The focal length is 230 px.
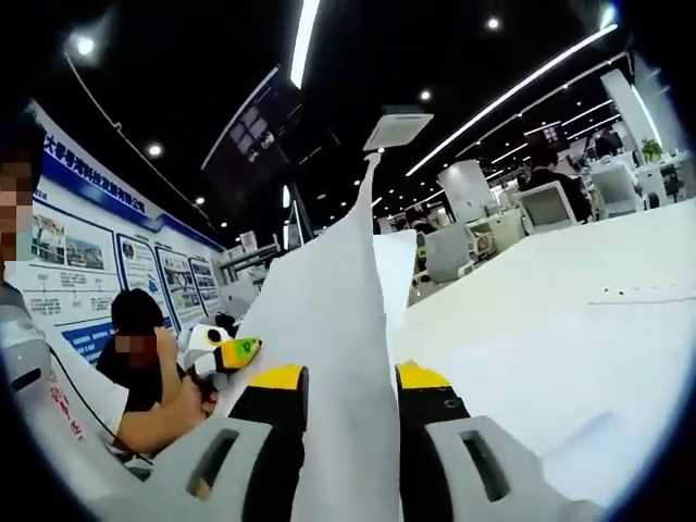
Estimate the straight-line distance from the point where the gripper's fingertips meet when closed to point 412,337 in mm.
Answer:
307

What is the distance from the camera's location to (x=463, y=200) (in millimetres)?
5087

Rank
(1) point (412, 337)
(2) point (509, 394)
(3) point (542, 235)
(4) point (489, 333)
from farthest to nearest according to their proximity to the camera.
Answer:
(3) point (542, 235)
(1) point (412, 337)
(4) point (489, 333)
(2) point (509, 394)

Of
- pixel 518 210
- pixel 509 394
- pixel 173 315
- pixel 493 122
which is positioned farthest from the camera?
pixel 493 122

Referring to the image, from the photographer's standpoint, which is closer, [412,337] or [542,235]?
[412,337]

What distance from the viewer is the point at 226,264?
14.602ft

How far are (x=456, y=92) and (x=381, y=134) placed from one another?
64.13 inches

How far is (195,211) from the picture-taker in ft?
12.07

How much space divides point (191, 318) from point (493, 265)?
3.15 meters

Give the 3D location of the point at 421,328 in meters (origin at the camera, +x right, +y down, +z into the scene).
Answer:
(0.145, 0.129, 0.428)

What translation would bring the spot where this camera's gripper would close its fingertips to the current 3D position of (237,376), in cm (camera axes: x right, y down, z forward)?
(-13.2, 6.8, 8.0)

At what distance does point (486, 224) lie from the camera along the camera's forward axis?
3.12 meters

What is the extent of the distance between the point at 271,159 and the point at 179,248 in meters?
3.08

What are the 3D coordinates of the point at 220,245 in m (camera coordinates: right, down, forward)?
(-3.242, -0.486, 5.153)

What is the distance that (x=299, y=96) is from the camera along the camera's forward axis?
0.55 m

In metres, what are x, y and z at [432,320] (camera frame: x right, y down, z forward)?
(0.175, 0.116, 0.445)

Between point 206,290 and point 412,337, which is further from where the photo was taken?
point 206,290

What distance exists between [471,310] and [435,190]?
5.50 metres

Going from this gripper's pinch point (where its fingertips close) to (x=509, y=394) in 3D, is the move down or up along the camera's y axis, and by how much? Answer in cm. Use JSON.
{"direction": "down", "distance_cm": 7.1}

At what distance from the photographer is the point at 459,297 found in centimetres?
50.5

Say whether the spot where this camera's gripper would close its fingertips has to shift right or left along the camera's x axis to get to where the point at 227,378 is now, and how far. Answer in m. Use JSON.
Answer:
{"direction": "left", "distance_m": 0.151}

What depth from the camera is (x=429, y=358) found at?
0.30 meters

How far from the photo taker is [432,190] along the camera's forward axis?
17.003 feet

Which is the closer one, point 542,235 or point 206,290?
point 542,235

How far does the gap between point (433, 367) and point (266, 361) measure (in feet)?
0.71

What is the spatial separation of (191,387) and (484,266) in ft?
2.63

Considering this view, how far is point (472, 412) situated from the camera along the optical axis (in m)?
0.16
